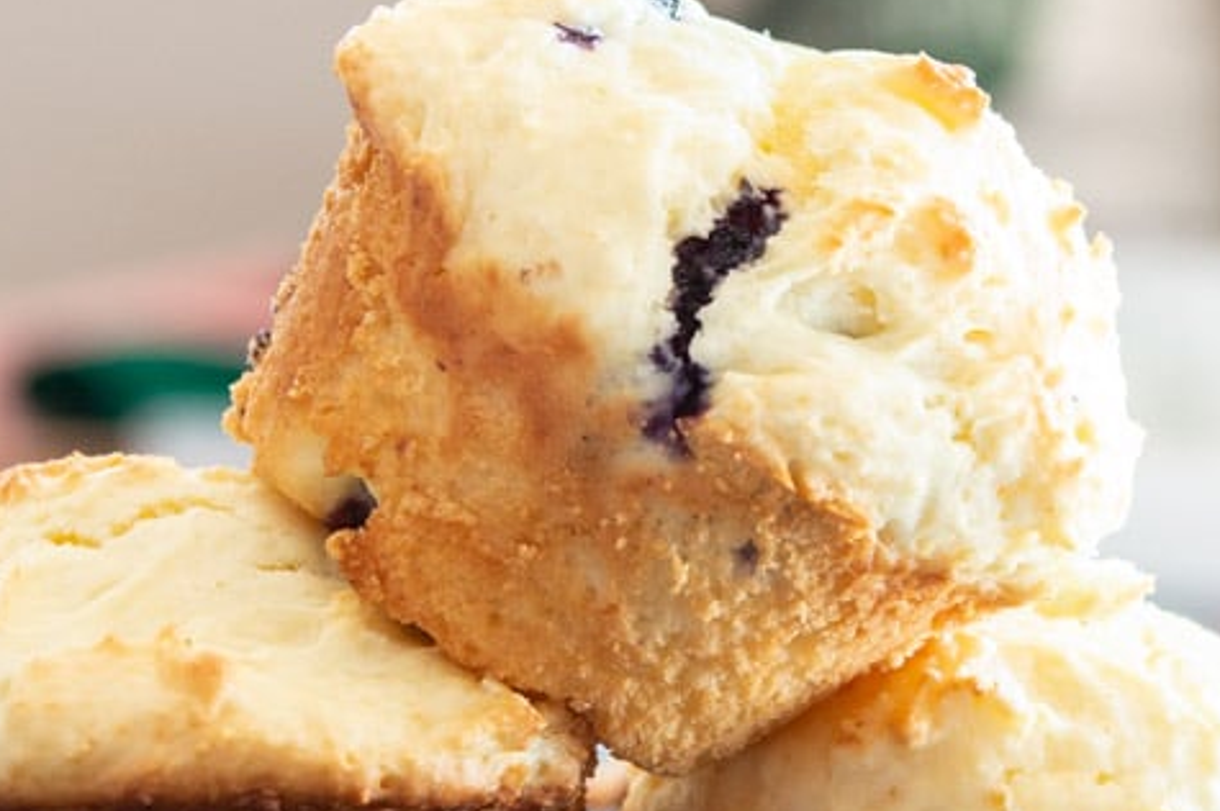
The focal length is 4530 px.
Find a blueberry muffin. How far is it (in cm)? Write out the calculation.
Location: (681, 355)
Opposite edges: (304, 255), (1128, 470)
Size in the image = √((1128 − 304)² + (470 − 255)²) = 852 px
Actual size ≈ 7.0 cm
Depth = focal length × actual size / size in the image = 4530 × 7.0 / 852 = 37.2 cm
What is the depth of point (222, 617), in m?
0.375
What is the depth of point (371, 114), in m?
0.375
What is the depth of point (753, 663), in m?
0.373
